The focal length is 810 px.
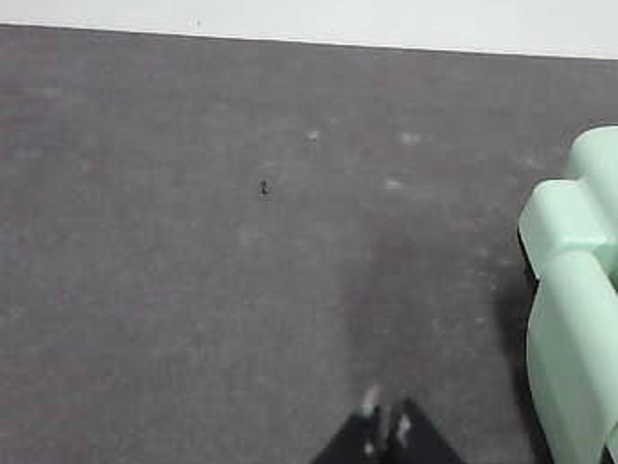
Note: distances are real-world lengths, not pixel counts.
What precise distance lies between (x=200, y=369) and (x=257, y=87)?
0.316m

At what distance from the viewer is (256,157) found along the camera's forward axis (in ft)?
1.648

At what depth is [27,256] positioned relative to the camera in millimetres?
397

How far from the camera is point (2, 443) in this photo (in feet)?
0.971

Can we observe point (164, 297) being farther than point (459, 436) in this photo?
Yes

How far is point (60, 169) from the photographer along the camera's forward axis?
477 mm

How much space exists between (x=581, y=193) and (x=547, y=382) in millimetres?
76

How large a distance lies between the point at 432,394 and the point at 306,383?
0.050 metres

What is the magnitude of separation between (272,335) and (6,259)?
13.5 cm

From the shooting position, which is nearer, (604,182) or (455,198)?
(604,182)

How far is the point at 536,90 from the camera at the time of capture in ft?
2.064

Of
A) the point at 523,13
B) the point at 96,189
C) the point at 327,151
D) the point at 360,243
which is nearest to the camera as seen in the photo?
the point at 360,243

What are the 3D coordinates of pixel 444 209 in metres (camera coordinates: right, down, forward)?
(0.076, -0.013, 0.455)

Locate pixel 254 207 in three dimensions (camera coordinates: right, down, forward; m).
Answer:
(-0.030, -0.013, 0.448)

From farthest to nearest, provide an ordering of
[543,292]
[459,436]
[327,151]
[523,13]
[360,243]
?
[523,13] > [327,151] > [360,243] > [459,436] > [543,292]

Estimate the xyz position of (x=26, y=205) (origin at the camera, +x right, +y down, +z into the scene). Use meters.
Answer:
(-0.145, -0.013, 0.438)

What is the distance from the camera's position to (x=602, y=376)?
22.8cm

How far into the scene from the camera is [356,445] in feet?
0.336

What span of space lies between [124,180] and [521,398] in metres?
0.256

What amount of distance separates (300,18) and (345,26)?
0.126 feet

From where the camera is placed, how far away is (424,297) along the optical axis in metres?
0.380

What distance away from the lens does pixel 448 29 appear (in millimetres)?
698

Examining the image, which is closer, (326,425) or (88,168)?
(326,425)
